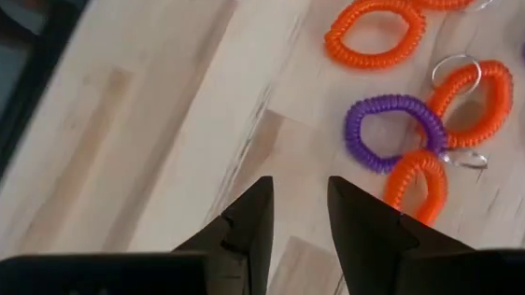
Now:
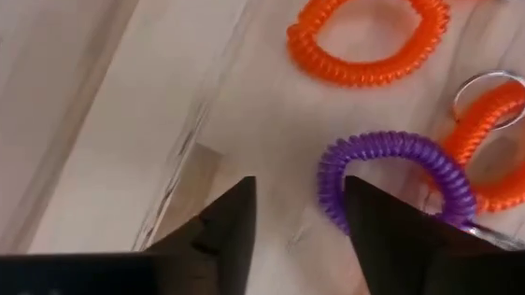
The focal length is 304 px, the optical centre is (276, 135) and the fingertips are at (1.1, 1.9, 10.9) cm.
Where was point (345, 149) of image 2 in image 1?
[362, 107]
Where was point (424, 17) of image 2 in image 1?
[410, 24]
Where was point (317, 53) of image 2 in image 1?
[343, 49]
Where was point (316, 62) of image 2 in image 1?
[342, 54]
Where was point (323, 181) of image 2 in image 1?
[347, 129]
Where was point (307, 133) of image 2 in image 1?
[337, 100]
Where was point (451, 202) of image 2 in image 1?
[433, 139]
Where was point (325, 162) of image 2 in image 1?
[349, 116]
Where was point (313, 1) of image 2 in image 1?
[339, 17]
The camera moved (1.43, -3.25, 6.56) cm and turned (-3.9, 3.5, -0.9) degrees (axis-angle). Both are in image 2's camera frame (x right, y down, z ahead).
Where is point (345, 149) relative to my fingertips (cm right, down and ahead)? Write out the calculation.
Match in image 1: (362, 107)
Lens distortion: small
Without the rotation = (362, 107) rotated by (3.9, -3.5, 0.9) degrees = (343, 88)
Parallax in y = 88 - 149 = -61 px
Pixels from centre = 88 - 135 = -47 px
Depth = (focal length × move down - pixels from centre × move ahead) / parallax = (304 × (-3.25) - (-47) × 6.56) / (-61) = (-988 - (-308.32)) / (-61) = -679.68 / (-61) = 11.1 cm
Right of the camera = (x - centre x) × depth / focal length = (345 - 276) × 11.1 / 304 = 2.5 cm
Down from the camera = (y - centre y) × depth / focal length = (149 - 135) × 11.1 / 304 = 0.5 cm
Offset = (right, down, depth) - fingertips = (2.5, 0.5, 11.1) - (1.1, 1.9, 10.9) = (1.4, -1.4, 0.2) cm
Between the fingers? maybe
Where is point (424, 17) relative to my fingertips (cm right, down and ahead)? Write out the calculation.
Match in image 1: (410, 24)
Lens distortion: small
Without the rotation = (410, 24) rotated by (3.9, -3.5, 0.9) degrees = (394, 5)
Parallax in x = 394 - 424 = -30 px
Pixels from centre = 394 - 276 = 118 px
Depth = (focal length × move right - pixels from centre × move ahead) / parallax = (304 × 1.43 - 118 × 6.56) / (-30) = (434.72 - 774.08) / (-30) = -339.36 / (-30) = 11.3 cm
Right of the camera ≈ 5.6 cm
Down from the camera ≈ -4.5 cm
Offset = (right, down, depth) - fingertips = (5.6, -4.5, 11.3) - (1.1, 1.9, 10.9) = (4.5, -6.4, 0.4) cm
Between the fingers? no
